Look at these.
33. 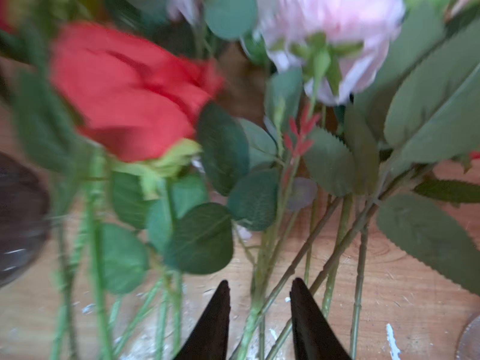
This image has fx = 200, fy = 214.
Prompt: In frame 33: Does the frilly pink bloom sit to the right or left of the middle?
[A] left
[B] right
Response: B

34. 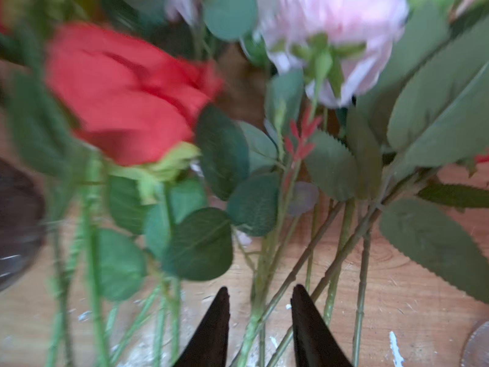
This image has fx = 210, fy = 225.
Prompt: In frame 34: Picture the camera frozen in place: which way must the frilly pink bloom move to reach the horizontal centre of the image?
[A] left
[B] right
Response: A

